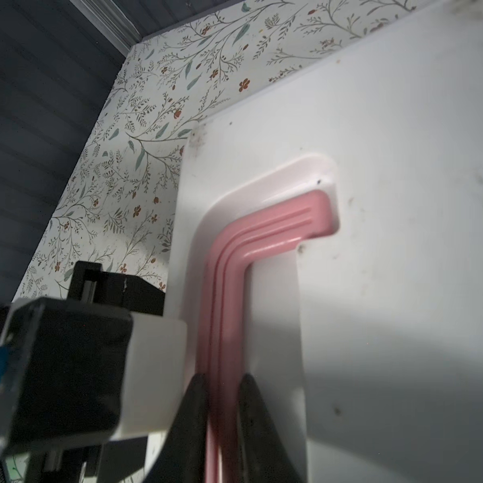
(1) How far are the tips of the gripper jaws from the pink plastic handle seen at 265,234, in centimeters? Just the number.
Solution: 5.4
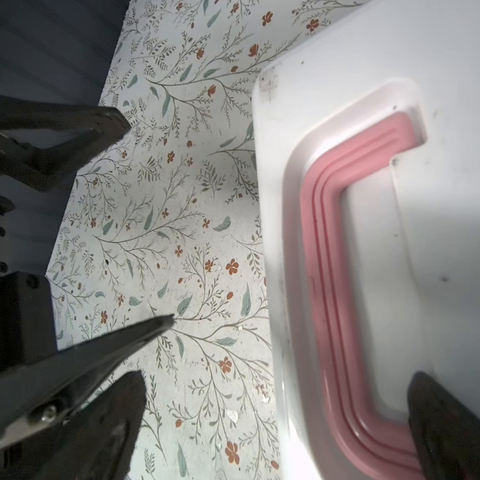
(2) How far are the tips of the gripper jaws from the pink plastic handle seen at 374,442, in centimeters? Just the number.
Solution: 4.3
